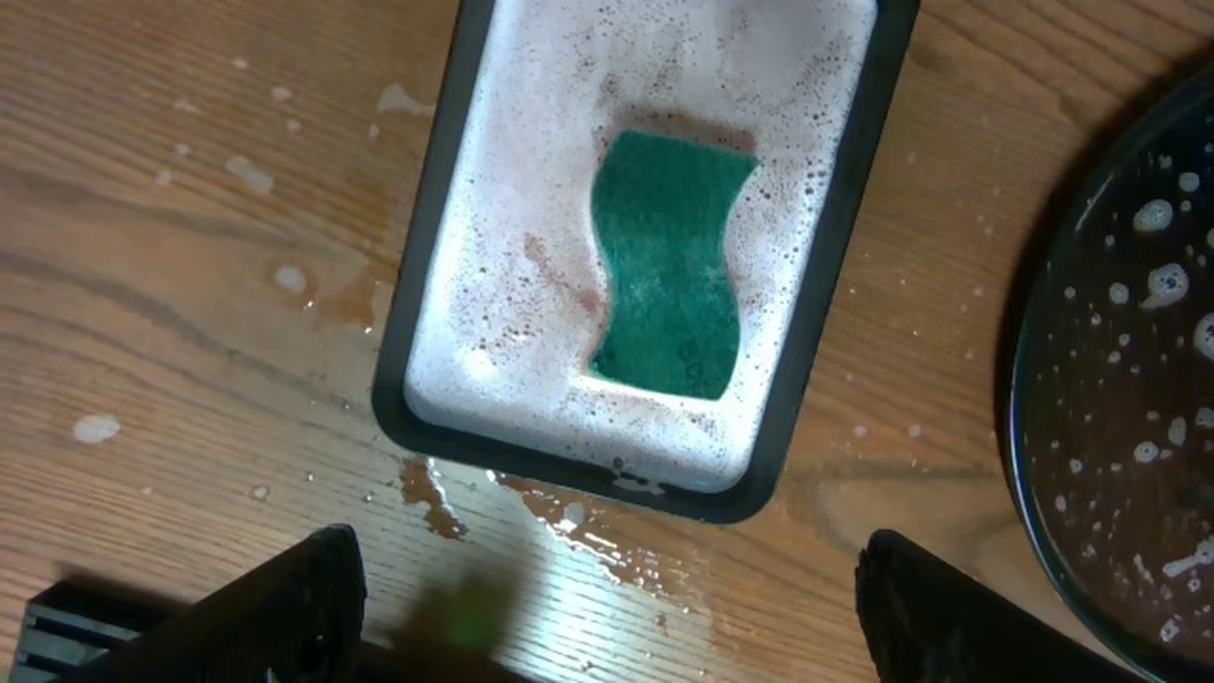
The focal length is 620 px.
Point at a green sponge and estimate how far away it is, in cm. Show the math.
Position in the image: (668, 266)
Opposite edges: (653, 390), (677, 140)
Apparent span = sqrt((677 - 653)**2 + (390 - 140)**2) = 251 px
Real span ~ 11.1 cm
Depth = focal length * real span / apparent span = 620 * 11.1 / 251 = 27.4 cm
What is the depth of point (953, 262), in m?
0.31
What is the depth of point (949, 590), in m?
0.07
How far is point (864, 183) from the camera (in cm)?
27.0
